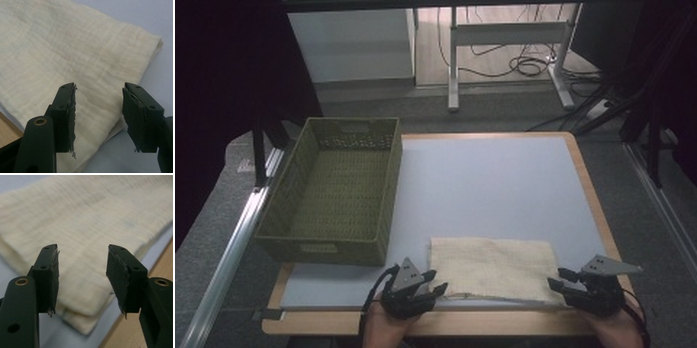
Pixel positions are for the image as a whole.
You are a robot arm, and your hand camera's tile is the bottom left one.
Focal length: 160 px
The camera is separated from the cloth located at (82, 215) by 19 centimetres.
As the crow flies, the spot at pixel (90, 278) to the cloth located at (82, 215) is 8 centimetres.
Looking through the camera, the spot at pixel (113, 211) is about 20 centimetres away.
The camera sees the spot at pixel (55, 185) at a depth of 20 centimetres.
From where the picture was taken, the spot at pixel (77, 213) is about 18 centimetres away.
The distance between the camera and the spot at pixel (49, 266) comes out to 8 centimetres.
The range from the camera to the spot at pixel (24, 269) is 12 centimetres.
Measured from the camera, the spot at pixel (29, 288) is 7 centimetres away.
